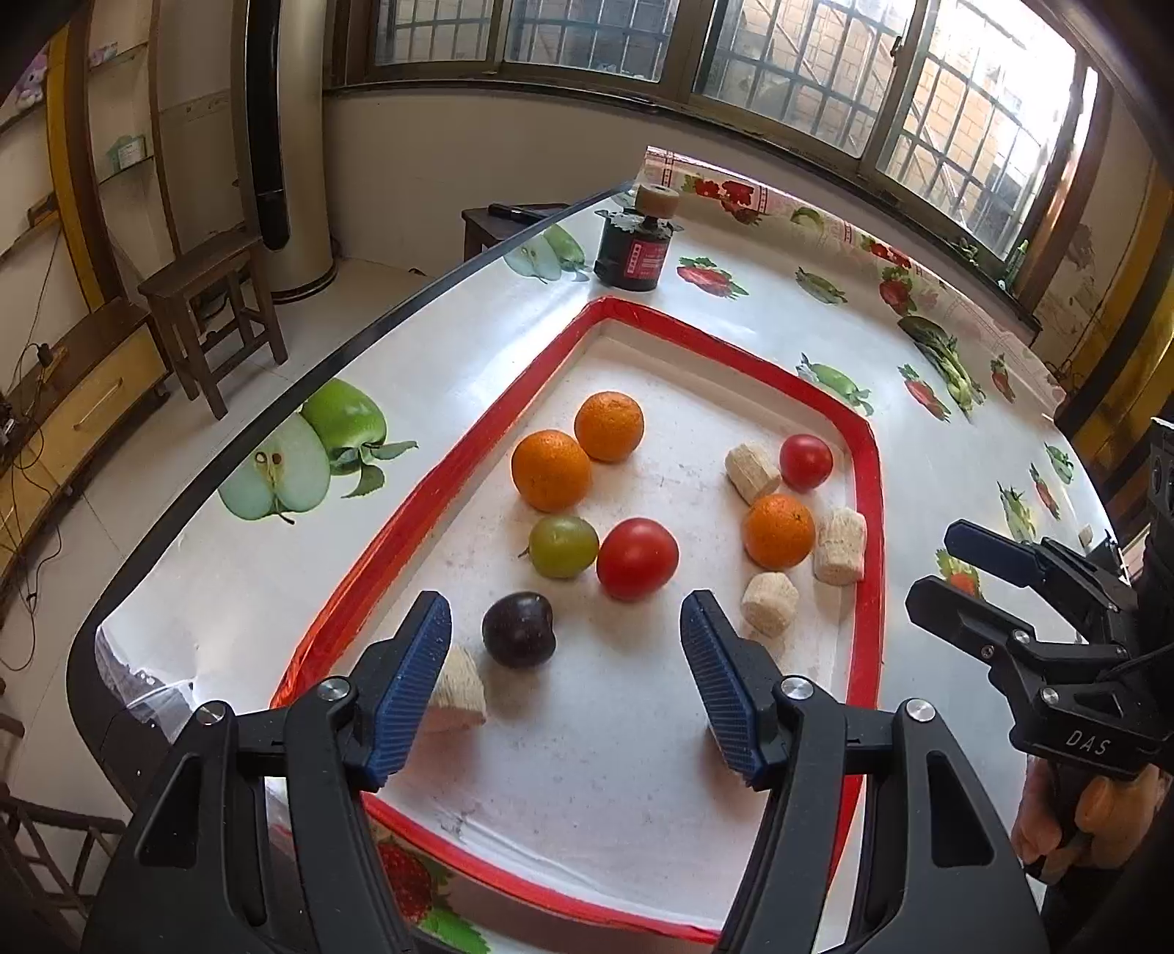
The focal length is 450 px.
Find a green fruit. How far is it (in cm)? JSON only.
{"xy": [564, 544], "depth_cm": 17.5}
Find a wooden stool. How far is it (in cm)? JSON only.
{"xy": [213, 260], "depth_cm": 91.3}
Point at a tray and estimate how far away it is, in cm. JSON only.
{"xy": [593, 800], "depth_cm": 13.3}
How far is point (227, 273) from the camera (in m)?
0.952
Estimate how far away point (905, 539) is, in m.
0.237
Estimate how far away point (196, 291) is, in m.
0.876
